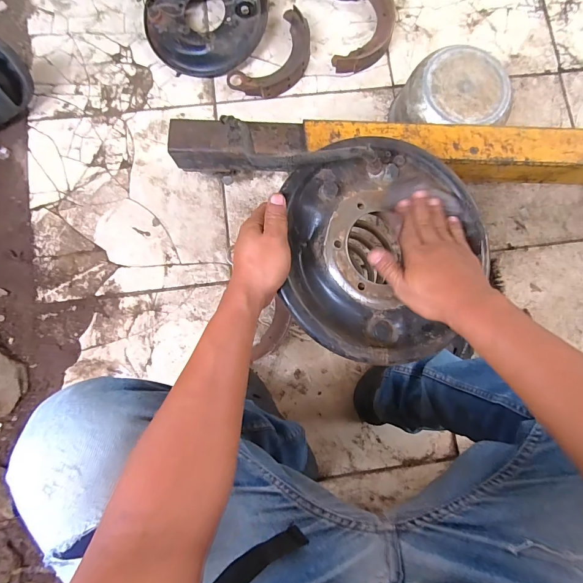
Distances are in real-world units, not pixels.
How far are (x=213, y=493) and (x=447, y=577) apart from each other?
0.23m

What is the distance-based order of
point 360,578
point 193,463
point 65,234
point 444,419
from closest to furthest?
point 193,463 → point 360,578 → point 444,419 → point 65,234

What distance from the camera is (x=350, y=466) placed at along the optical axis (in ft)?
2.16

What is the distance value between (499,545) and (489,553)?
0.01 metres

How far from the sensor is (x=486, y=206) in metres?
0.71

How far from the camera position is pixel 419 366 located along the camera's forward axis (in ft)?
1.76

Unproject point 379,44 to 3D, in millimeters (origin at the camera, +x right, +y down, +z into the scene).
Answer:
(194, -542, 744)

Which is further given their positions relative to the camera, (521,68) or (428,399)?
(521,68)

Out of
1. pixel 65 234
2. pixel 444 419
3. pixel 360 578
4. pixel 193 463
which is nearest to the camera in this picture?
pixel 193 463

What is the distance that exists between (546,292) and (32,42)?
123.2 centimetres

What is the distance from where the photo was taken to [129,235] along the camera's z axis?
2.396ft

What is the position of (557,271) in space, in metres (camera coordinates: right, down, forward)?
(0.573, -0.042, 0.707)

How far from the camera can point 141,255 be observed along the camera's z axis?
729 millimetres

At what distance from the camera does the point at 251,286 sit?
1.135 feet

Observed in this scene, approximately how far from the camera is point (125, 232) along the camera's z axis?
28.82 inches

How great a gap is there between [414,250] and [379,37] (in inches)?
25.20

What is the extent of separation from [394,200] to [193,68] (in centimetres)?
60.8

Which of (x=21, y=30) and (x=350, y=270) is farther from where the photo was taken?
(x=21, y=30)

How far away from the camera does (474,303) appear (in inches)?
12.28

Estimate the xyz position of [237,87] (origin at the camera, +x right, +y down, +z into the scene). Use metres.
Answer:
(-0.114, -0.441, 0.754)

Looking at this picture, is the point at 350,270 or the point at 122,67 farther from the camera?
the point at 122,67

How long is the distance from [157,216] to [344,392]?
523 mm

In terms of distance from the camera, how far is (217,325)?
0.33 m
